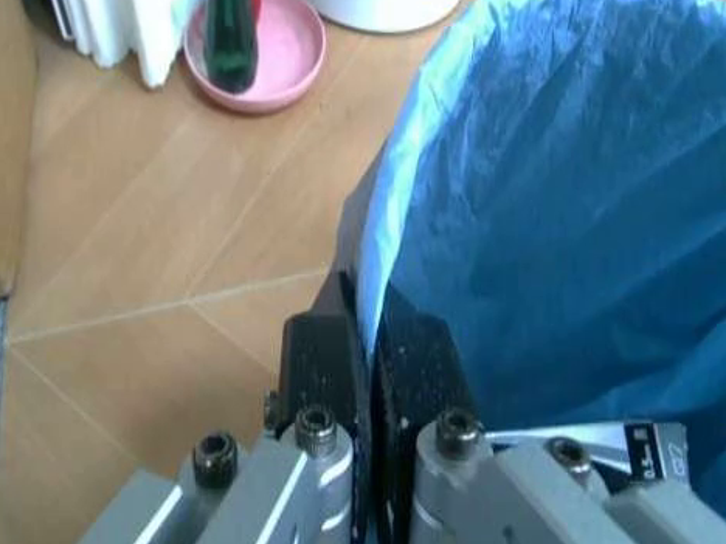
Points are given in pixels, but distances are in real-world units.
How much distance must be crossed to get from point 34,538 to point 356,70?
0.62 metres

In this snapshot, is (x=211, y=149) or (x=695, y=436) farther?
(x=211, y=149)

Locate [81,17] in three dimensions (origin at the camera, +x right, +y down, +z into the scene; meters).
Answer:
(-0.388, -0.263, 0.660)

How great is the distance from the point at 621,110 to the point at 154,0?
0.62m

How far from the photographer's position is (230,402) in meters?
0.52

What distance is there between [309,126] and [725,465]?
1.904 feet

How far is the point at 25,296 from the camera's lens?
0.53 m

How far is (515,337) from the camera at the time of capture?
26.9 cm

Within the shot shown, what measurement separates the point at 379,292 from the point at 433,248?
105 mm

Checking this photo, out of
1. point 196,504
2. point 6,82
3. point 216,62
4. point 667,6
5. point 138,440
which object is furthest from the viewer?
point 216,62

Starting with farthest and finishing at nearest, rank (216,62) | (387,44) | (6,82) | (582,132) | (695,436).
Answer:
(387,44)
(216,62)
(6,82)
(695,436)
(582,132)

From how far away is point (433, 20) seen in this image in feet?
2.78

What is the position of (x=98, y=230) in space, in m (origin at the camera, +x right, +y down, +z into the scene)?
(-0.324, -0.039, 0.584)

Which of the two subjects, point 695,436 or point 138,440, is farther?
point 138,440

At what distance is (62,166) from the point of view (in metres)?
0.61

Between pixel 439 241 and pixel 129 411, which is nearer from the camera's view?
pixel 439 241

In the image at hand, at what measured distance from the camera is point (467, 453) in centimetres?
8.6

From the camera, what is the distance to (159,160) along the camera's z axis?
0.65m

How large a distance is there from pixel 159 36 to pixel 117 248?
0.24m

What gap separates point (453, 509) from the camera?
0.277 feet

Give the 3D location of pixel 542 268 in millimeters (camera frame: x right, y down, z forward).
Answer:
(83, -1, 244)

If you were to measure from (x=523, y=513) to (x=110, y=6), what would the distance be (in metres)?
0.74

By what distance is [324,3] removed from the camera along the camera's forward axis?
81.1 cm
